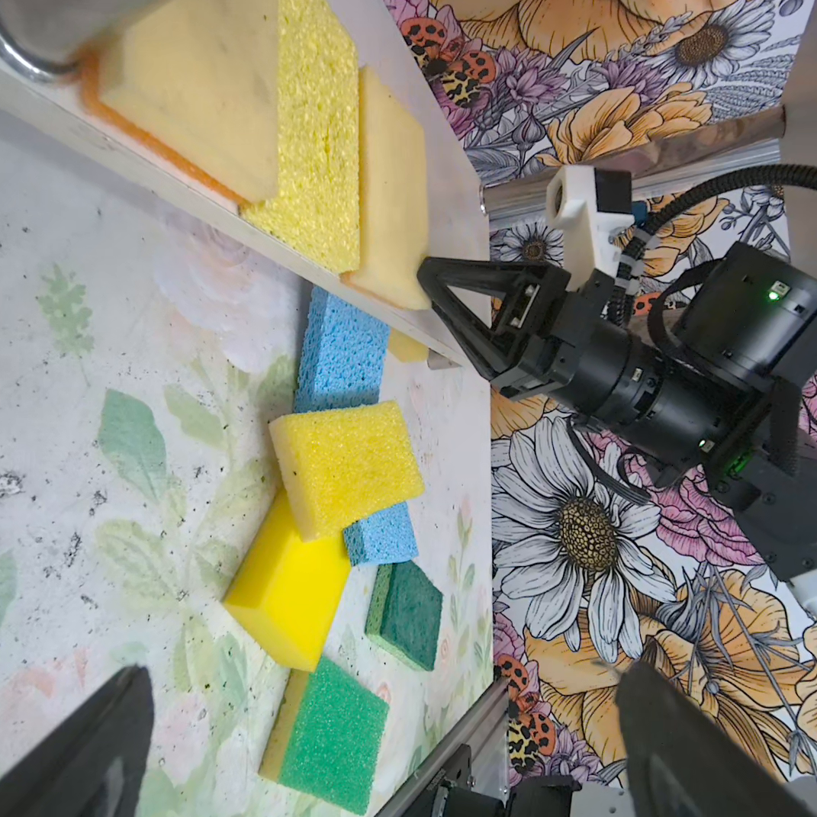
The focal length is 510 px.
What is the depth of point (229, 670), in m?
0.285
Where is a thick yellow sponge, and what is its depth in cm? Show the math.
Pixel: (348, 464)
Edges: (331, 410), (364, 517)
Span in the image = √((364 - 331)² + (517 - 410)²) = 112 px
True span ≈ 6.7 cm
Distance from the camera = focal length · true span / span in the image = 510 · 6.7 / 112 = 30.5 cm
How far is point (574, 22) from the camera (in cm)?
57.5
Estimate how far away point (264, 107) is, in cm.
20.1
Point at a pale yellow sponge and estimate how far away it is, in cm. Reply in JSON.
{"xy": [394, 143], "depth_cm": 31.2}
